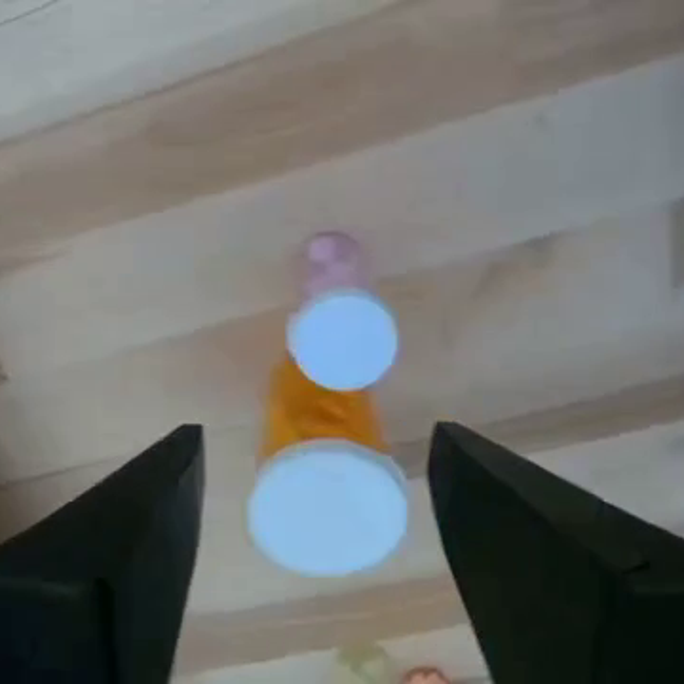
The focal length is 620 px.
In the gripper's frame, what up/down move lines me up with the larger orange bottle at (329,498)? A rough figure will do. It's 4 cm down.
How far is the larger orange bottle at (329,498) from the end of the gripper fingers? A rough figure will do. 6 cm from the fingertips.
